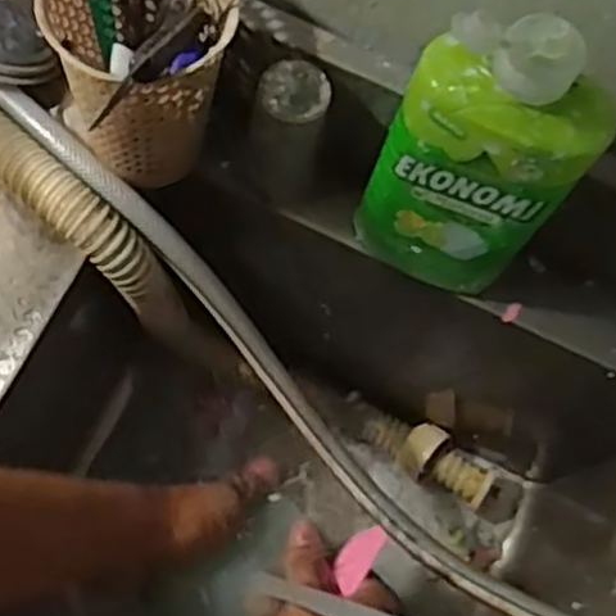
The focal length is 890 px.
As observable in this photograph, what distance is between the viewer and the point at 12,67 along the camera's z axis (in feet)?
1.785

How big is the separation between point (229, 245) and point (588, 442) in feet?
1.190

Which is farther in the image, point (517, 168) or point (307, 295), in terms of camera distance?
point (307, 295)

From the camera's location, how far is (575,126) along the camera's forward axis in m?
0.415

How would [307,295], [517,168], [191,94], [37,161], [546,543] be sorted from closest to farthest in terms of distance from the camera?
1. [517,168]
2. [191,94]
3. [37,161]
4. [307,295]
5. [546,543]

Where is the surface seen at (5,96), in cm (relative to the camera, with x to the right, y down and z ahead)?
(-18.9, -13.2, 54.3)

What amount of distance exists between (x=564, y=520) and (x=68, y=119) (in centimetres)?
53.5

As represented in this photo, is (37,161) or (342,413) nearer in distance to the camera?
(37,161)

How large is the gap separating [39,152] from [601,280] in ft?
1.179

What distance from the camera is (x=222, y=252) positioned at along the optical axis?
0.697m

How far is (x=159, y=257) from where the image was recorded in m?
0.562

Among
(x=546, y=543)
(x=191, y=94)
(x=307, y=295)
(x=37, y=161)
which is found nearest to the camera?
(x=191, y=94)

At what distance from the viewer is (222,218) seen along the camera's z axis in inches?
25.74

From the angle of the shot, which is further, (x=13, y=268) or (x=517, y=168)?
(x=13, y=268)

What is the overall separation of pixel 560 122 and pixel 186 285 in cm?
26.3

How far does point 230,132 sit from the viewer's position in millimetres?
567

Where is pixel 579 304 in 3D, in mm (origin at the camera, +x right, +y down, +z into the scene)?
(172, -2, 584)

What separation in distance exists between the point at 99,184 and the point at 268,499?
231 mm

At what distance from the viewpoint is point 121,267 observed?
1.789 ft

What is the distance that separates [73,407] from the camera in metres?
0.805

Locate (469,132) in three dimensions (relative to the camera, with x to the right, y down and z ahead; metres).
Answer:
(0.074, -0.082, 0.423)

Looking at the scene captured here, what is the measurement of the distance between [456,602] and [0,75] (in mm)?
580

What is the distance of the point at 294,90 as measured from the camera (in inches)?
19.63
